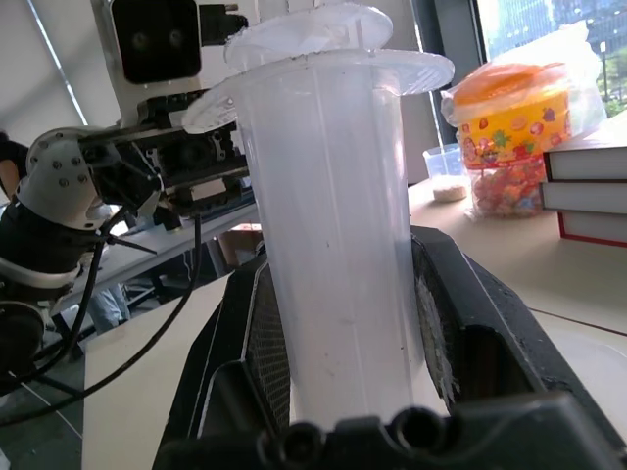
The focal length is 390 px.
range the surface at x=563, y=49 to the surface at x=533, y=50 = 3.6cm
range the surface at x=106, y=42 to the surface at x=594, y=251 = 48.5cm
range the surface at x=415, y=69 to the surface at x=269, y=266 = 5.1cm
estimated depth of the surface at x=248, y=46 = 7.7cm
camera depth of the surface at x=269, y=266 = 8.6cm
